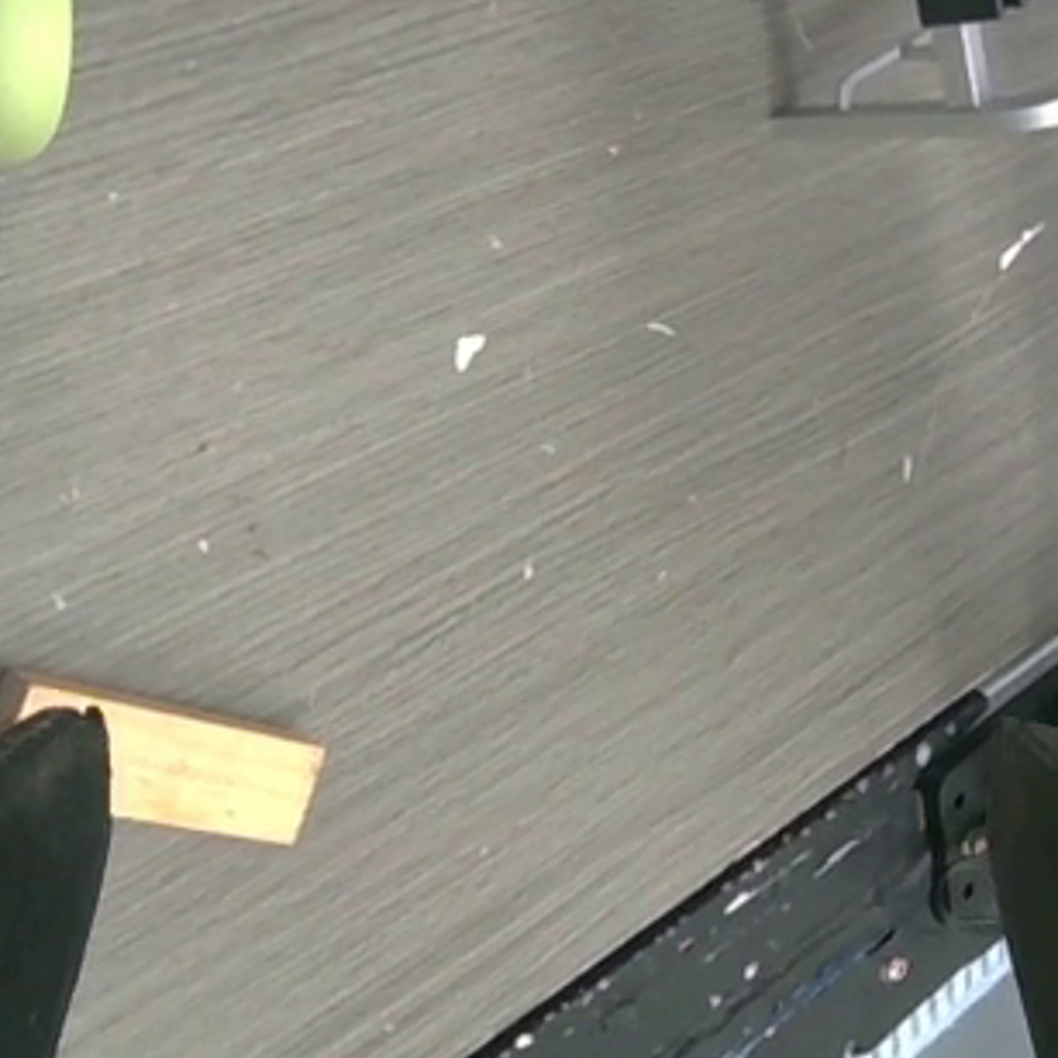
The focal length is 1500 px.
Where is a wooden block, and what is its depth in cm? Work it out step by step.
Pixel: (208, 773)
Edges: (138, 818), (164, 708)
Size in pixels = √((164 - 138)² + (818 - 708)²) = 113 px
Real size ≈ 2.5 cm
Distance from the camera = focal length · real size / size in pixels = 1500 · 2.5 / 113 = 33.2 cm
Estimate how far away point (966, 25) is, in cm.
36.0
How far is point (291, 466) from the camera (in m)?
0.35
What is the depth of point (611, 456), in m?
0.41
